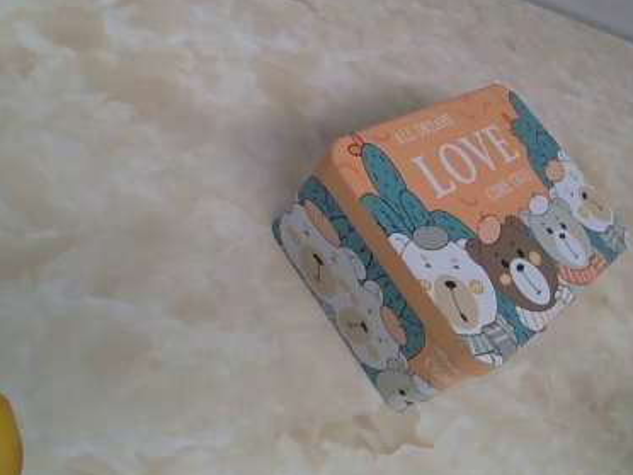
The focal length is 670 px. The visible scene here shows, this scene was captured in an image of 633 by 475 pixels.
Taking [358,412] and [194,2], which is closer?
[358,412]

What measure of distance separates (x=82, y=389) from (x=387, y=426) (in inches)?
5.80

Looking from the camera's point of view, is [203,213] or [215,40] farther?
[215,40]

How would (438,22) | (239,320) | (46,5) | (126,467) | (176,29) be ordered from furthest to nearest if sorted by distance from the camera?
(438,22) → (176,29) → (46,5) → (239,320) → (126,467)

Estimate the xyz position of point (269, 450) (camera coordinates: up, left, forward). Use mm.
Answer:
(-94, 21, 307)

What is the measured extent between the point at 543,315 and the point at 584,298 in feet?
0.530

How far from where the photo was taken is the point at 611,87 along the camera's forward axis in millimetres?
662

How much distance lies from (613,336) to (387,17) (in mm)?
296

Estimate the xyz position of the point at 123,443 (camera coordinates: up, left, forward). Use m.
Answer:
(-0.083, 0.078, 0.279)

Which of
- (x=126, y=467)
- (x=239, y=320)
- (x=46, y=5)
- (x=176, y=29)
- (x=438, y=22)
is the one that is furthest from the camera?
(x=438, y=22)

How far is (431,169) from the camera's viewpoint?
1.119 ft

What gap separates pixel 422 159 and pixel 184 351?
0.151 metres

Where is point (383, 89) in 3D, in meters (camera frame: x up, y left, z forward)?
(0.108, -0.049, 0.481)

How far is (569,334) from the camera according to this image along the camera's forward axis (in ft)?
1.444

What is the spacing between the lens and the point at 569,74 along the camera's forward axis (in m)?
0.632

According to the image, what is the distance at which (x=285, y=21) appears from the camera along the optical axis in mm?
467

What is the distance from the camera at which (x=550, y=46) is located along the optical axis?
645 mm

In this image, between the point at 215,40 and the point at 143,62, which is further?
the point at 215,40

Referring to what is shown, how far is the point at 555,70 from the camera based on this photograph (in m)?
0.625

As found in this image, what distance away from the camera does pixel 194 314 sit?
32.3cm

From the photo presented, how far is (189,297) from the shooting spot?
1.070 feet

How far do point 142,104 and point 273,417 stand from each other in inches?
7.19

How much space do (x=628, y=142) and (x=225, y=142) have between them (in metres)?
0.421
